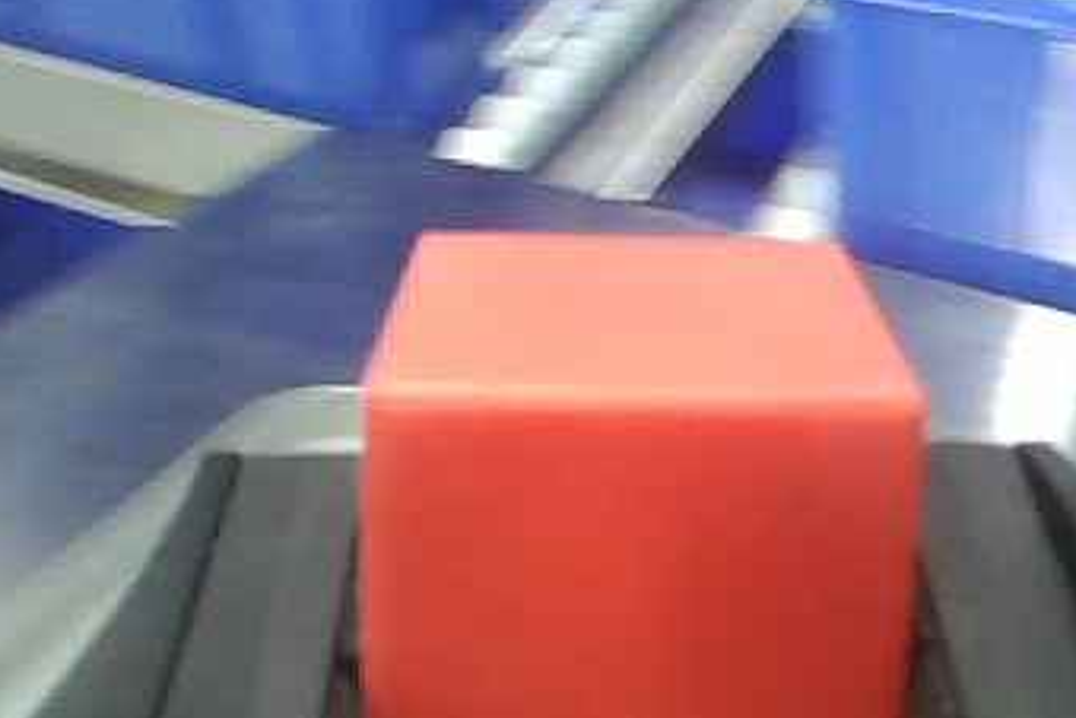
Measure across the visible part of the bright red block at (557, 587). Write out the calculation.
Physical size: about 3.5 cm
Endpoints: (360, 587), (918, 587)
Size in the image = 918 - 360 = 558 px
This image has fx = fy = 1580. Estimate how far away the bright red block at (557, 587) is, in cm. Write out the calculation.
Depth = focal length * physical size / size in the image = 1580 * 3.5 / 558 = 9.9 cm
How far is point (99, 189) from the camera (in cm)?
74.5
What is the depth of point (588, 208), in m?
0.684
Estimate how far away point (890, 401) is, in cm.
9.8
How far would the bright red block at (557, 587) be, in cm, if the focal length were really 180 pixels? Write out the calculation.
Depth = focal length * physical size / size in the image = 180 * 3.5 / 558 = 1.1 cm
